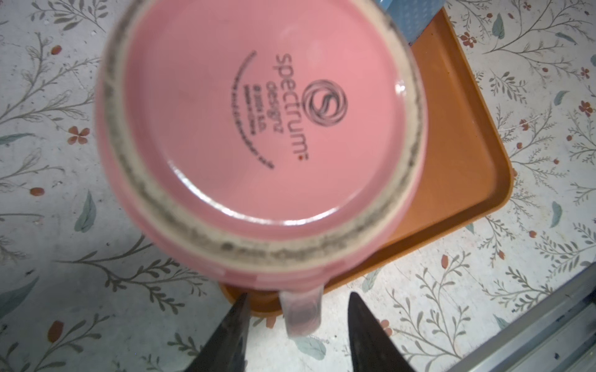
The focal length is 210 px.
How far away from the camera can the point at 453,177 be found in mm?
194

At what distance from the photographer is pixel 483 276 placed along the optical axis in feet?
0.614

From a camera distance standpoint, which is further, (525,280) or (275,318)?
(525,280)

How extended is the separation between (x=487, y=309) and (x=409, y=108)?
0.728ft

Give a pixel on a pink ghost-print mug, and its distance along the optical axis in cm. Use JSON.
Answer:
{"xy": [258, 129], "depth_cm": 5.2}

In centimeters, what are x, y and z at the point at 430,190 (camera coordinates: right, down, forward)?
(11.8, 0.4, 18.7)

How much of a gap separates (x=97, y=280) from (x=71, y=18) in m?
0.185

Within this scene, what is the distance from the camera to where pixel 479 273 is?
18.7 centimetres

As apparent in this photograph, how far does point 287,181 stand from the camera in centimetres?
5.0

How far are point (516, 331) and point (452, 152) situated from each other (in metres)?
0.158

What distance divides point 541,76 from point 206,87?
0.368 m

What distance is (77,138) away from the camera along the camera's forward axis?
14.8 centimetres

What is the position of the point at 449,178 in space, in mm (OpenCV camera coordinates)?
(139, -6, 192)

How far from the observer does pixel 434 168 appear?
0.627 feet

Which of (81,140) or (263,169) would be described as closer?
(263,169)

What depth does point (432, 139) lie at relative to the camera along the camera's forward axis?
0.195m

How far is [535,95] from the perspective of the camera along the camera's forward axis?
0.765 feet
